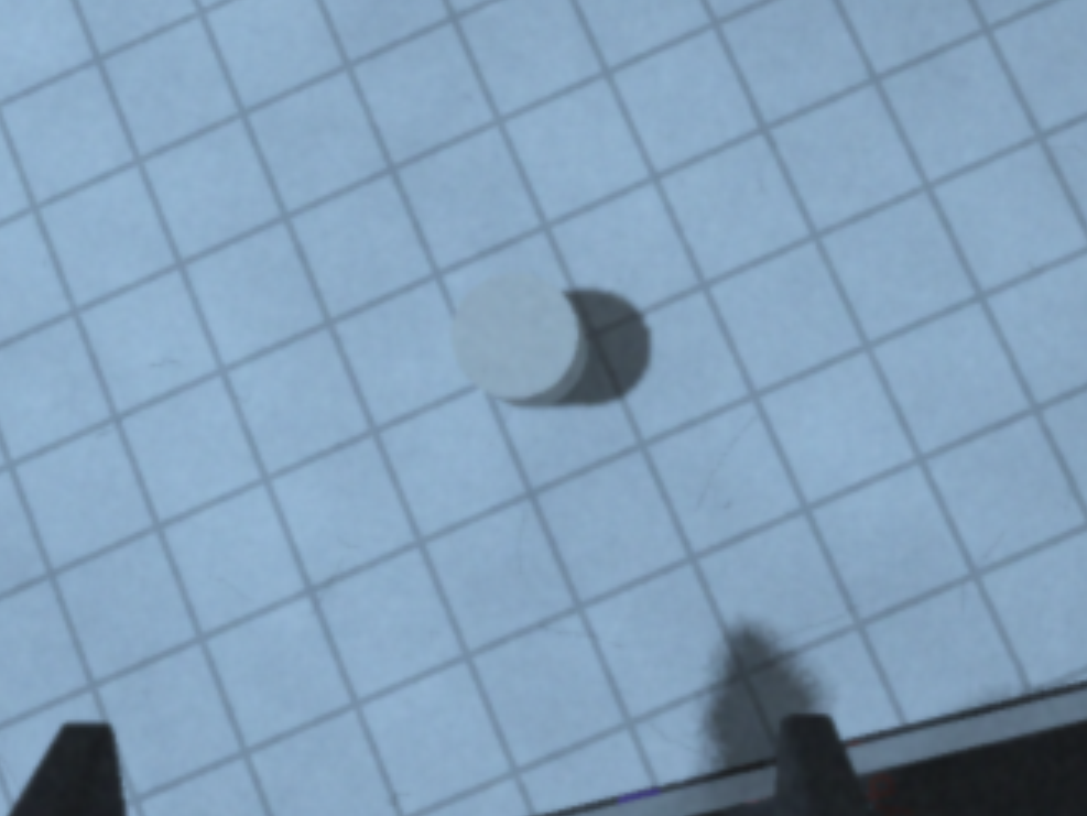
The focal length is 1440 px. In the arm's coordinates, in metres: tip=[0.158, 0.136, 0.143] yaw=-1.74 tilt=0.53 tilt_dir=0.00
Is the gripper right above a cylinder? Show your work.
Cylinder: at (520, 341)
Where the gripper would land: (558, 663)
Gap right in the image ≈ -0.005 m
Gap up in the image ≈ 0.062 m
Image right, in the arm's axes = (cos(yaw), sin(yaw)) = (cos(-1.74), sin(-1.74)) = (-0.168, -0.986)
Image up, in the arm's axes = (-sin(yaw), cos(yaw)) = (0.986, -0.168)
Move = gap right × image right + gap up × image up = -0.005 × (-0.168, -0.986) + 0.062 × (0.986, -0.168) = (0.062, -0.005) m
New position = tip + move = (0.158, 0.136) + (0.062, -0.005) = (0.220, 0.131) m
Distance to move = √(0.062² + (-0.005)²) = 0.062 m
Lined up (within 0.02 m)? 0.062 ≥ 0.02, so no
